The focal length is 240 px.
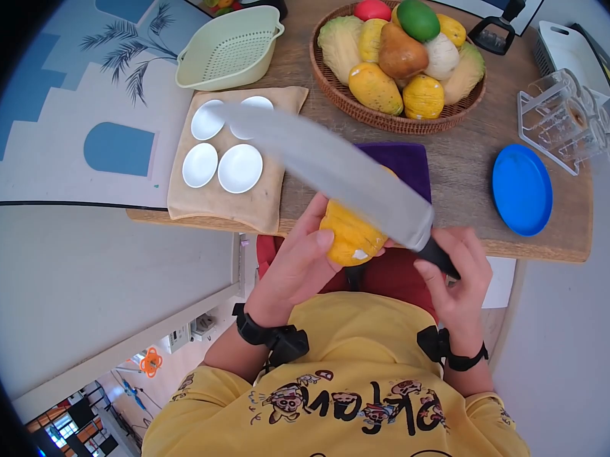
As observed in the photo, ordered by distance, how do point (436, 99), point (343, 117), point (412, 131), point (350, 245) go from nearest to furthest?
point (350, 245)
point (436, 99)
point (412, 131)
point (343, 117)

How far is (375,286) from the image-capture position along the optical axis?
1.509 ft

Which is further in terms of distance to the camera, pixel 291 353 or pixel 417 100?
pixel 417 100

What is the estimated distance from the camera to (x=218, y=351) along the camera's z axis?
0.284m

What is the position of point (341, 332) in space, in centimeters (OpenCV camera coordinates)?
(4.9, 14.7, 30.5)

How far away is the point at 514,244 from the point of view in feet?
1.039

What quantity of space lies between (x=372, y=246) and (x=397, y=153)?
232mm

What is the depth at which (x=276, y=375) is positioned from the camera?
0.227 m

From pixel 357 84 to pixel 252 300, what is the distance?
1.049 feet

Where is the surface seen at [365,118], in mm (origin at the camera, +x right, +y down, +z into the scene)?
(97, -187, 355)

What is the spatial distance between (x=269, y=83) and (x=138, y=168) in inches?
12.44

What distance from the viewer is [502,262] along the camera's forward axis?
0.848 meters

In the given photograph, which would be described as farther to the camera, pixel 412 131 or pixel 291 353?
pixel 412 131

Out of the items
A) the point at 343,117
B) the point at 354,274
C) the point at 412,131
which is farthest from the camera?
the point at 354,274

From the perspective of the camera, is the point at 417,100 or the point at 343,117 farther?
the point at 343,117

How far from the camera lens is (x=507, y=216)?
0.308 meters

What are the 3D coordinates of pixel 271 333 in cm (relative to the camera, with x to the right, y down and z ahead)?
(-4.4, 13.0, 26.9)

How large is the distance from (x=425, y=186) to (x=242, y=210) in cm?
31.5

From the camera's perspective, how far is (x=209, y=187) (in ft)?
1.347

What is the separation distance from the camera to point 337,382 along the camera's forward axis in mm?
222

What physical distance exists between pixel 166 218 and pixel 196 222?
0.307 ft

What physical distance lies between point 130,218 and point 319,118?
0.525 meters

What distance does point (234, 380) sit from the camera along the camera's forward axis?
241 millimetres
